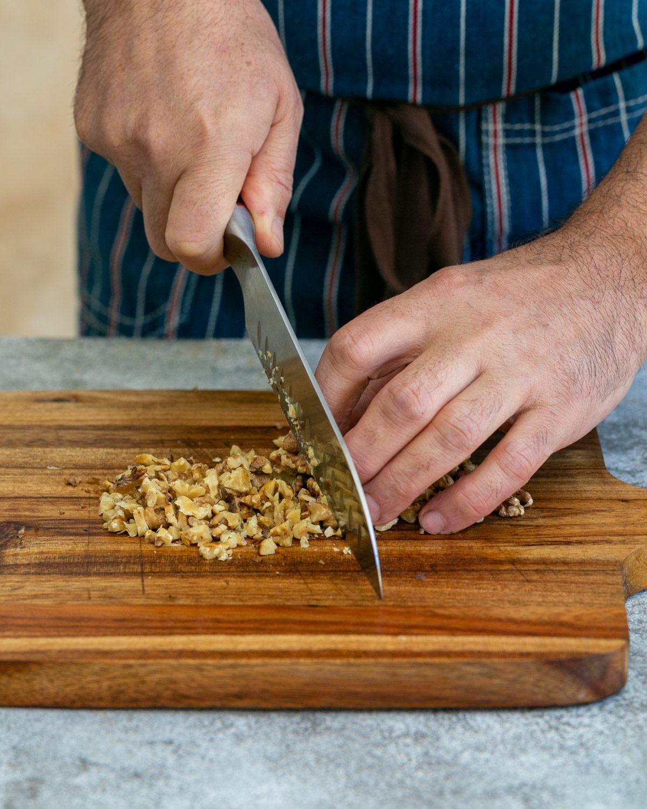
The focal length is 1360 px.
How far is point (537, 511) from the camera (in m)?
0.569
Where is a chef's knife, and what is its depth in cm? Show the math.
Location: (299, 396)
Edges: (231, 218), (380, 596)
Size in the image = √((380 − 231)² + (596 − 218)²) = 406 px
Actual size ≈ 16.5 cm
Depth = focal length × actual size / size in the image = 1360 × 16.5 / 406 = 55.3 cm
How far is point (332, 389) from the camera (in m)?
0.553
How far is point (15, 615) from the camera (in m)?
0.495
